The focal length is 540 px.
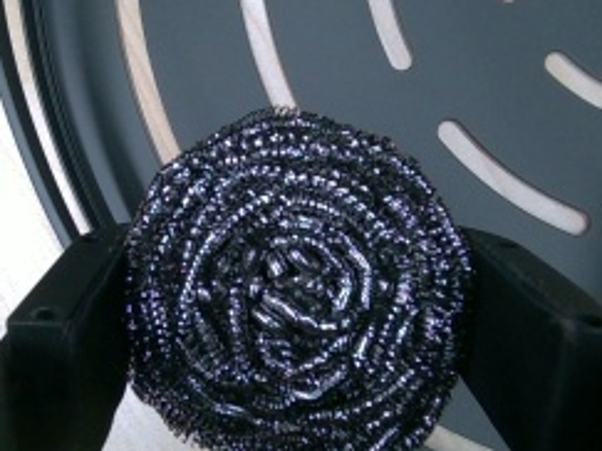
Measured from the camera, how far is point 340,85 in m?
0.18

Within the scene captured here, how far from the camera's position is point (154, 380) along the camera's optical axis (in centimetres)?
8.2

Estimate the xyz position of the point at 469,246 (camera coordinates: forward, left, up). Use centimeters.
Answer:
(9.1, -2.7, -0.3)

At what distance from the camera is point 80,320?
65 mm

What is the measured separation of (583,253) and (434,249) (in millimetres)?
122

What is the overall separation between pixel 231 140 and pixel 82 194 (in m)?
0.10

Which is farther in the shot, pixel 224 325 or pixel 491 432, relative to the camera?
pixel 491 432

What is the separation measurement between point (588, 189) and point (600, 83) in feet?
0.11

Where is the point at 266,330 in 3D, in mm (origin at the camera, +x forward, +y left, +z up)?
(78, 5, -15)

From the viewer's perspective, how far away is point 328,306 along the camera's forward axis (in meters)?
0.08

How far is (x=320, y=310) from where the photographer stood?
79 millimetres

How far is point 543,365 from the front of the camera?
0.240 ft

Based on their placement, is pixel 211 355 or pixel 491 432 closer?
pixel 211 355

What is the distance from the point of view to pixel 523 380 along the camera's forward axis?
0.08 m

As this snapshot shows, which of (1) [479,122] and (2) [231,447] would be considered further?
(1) [479,122]

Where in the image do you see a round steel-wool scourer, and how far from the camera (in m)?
(296, 296), 0.079 m

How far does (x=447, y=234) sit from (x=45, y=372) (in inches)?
2.36

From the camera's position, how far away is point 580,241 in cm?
18.3

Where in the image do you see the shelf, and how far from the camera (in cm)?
(457, 35), 17.9 cm
